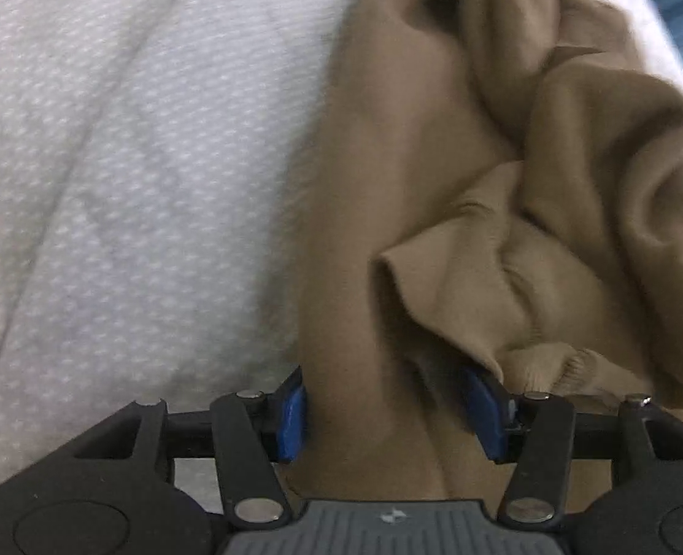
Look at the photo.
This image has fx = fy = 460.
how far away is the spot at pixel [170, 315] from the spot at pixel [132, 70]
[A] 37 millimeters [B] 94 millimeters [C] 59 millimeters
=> B
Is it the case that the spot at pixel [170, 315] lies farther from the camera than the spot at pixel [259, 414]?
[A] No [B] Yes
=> B
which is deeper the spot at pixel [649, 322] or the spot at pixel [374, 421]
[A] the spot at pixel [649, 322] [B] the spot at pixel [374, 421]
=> A
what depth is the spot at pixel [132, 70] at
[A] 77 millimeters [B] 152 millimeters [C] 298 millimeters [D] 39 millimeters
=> B
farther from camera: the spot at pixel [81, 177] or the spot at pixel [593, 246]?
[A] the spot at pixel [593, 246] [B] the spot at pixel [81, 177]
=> A
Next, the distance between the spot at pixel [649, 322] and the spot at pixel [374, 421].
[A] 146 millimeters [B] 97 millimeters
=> A
